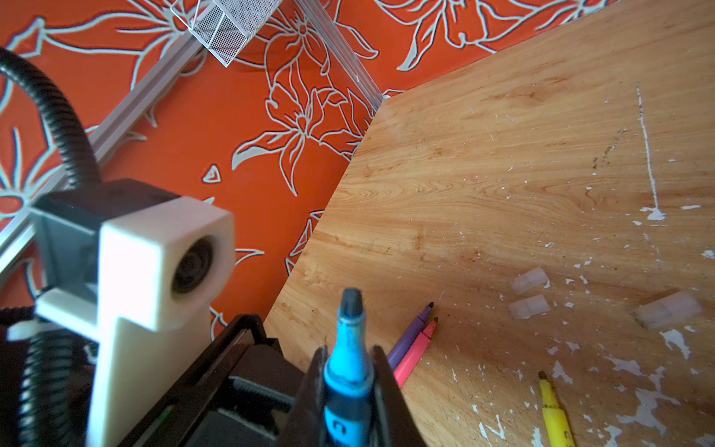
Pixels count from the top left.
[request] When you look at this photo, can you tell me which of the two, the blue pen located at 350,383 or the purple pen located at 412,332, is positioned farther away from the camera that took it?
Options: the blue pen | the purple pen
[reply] the purple pen
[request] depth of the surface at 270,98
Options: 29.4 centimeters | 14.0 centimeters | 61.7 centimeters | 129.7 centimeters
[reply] 61.7 centimeters
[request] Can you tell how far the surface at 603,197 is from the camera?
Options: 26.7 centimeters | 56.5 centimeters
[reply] 26.7 centimeters
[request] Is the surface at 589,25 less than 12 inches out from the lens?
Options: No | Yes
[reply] No
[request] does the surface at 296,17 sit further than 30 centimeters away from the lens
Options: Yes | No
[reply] Yes
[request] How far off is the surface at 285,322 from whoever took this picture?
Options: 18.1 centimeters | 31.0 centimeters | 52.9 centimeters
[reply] 52.9 centimeters
